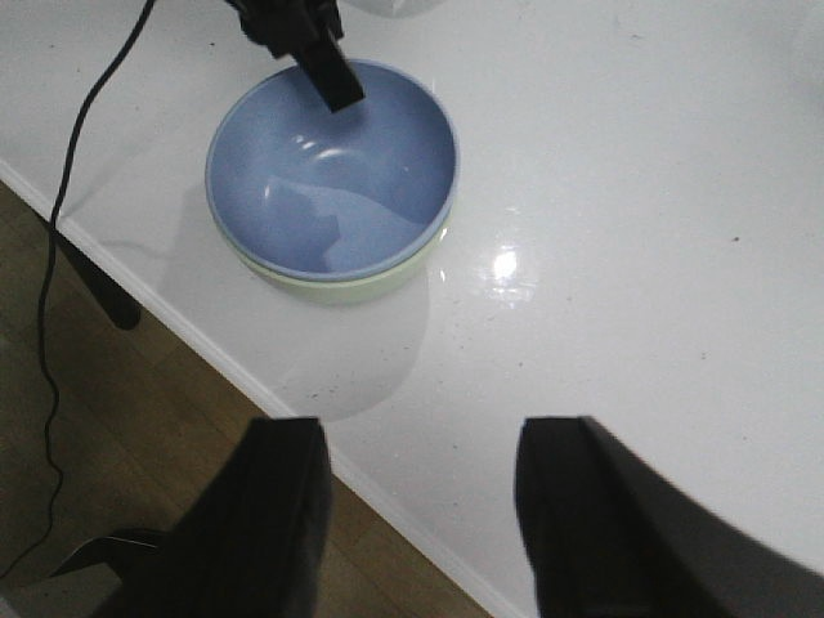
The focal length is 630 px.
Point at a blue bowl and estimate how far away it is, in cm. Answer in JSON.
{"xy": [322, 196], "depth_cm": 39.0}
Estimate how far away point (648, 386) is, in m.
0.35
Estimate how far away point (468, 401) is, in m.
0.35
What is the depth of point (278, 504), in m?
0.08
